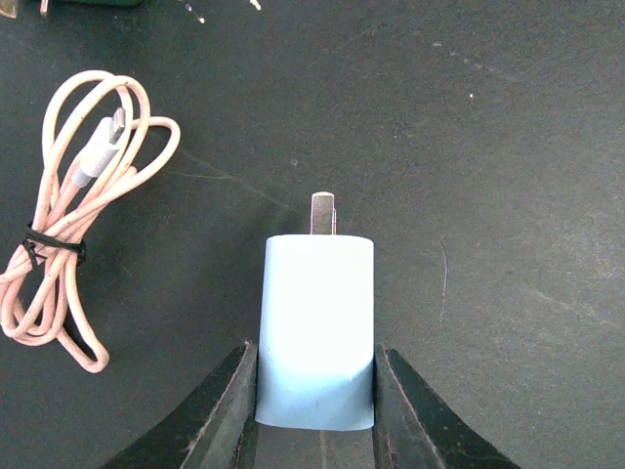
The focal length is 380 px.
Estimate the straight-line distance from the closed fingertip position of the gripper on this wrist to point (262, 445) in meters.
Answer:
0.055

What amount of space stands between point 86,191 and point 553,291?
165mm

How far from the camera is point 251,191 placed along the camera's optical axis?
5.35 inches

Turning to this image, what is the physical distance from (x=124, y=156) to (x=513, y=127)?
0.133 metres

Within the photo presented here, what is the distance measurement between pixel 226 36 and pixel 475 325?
0.446 feet

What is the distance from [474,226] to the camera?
0.433 ft

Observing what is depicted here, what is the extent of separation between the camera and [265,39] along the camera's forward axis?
139mm

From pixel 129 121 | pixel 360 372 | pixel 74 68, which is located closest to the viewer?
pixel 360 372

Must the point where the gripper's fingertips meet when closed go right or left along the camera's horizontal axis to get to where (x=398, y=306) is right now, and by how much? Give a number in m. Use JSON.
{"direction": "right", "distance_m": 0.029}

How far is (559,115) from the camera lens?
0.133 meters

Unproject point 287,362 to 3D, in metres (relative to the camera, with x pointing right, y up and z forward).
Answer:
(-0.005, -0.026, 0.081)

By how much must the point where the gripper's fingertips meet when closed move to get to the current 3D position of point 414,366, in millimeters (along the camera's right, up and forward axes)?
(34, -11, 35)

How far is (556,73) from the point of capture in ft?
0.438

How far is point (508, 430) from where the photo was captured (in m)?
0.128

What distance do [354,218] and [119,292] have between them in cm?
8.7

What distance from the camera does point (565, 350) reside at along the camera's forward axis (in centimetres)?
12.8

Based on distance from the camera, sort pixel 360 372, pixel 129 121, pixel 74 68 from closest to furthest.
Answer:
pixel 360 372, pixel 129 121, pixel 74 68

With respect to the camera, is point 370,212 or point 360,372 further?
point 370,212

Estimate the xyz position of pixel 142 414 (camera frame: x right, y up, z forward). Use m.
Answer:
(-0.060, -0.062, 0.133)

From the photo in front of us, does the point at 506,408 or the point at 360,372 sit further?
the point at 506,408

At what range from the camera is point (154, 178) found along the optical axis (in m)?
0.138

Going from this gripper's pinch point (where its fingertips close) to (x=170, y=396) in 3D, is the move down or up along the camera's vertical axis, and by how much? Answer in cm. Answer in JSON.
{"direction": "down", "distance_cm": 2.2}

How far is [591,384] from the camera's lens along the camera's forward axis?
128mm

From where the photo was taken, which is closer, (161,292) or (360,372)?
(360,372)

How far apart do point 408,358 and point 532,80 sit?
10.6cm

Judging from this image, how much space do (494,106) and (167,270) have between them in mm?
129

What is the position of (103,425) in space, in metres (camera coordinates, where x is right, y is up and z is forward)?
(-0.074, -0.066, 0.134)
